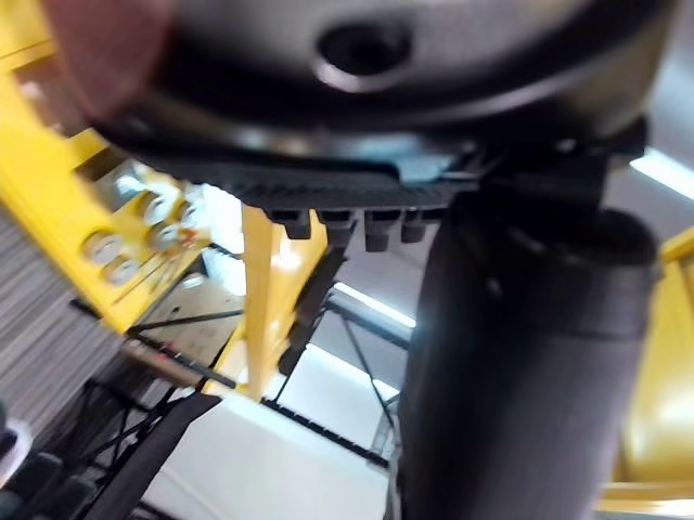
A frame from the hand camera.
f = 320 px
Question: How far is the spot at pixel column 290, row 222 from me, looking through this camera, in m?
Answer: 0.11

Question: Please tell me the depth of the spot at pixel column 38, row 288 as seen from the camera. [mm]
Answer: 1059

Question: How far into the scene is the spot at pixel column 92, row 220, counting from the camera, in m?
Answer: 0.80

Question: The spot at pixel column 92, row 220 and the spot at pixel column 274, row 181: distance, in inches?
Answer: 39

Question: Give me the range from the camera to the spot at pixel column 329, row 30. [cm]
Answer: 4

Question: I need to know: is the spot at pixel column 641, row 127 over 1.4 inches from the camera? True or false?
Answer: true

